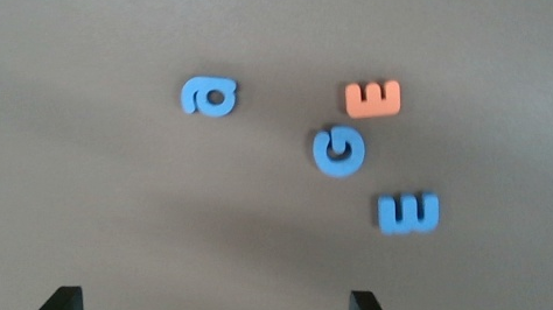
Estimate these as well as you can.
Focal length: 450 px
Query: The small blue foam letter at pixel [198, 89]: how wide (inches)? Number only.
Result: 0.9
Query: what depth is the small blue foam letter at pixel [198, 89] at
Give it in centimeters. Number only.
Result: 28.0
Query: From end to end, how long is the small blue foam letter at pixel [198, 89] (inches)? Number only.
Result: 1.3
